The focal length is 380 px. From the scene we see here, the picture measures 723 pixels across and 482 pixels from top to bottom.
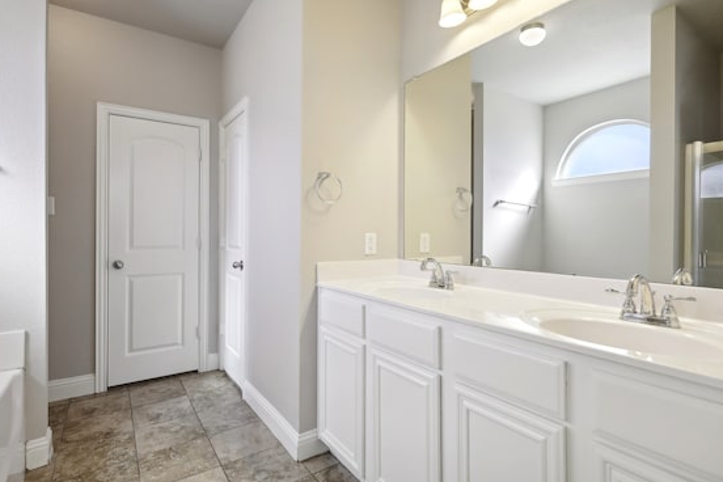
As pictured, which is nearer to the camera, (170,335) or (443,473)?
(443,473)

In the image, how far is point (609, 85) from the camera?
1.36 m

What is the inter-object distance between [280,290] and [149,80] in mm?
2108

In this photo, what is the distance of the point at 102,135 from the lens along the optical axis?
2867 mm

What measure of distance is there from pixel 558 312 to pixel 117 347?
303 cm

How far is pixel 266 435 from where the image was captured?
223cm

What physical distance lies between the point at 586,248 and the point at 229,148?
8.66ft

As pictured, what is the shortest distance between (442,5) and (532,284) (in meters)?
1.41

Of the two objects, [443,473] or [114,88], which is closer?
[443,473]

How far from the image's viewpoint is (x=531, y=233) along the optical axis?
1.65 m

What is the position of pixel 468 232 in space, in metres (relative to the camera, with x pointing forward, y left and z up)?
(1.93, -0.55, 0.04)

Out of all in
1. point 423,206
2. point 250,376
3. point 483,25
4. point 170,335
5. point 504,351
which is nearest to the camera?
point 504,351

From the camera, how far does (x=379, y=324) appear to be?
1.57m

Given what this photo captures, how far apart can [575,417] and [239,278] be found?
2413mm

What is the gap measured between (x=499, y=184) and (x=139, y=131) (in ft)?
8.81

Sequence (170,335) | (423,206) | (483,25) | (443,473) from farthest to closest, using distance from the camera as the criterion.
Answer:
(170,335) → (423,206) → (483,25) → (443,473)

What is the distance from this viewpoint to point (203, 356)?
3.26 meters

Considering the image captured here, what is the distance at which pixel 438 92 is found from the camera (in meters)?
2.10

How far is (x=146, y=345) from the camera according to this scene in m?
3.05

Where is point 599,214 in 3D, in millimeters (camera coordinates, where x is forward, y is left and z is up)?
(1425, -915, 103)

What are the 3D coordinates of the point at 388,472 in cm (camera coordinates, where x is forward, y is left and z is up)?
(153, -11, -91)

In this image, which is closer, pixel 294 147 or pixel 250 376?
pixel 294 147

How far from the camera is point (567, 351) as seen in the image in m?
0.92
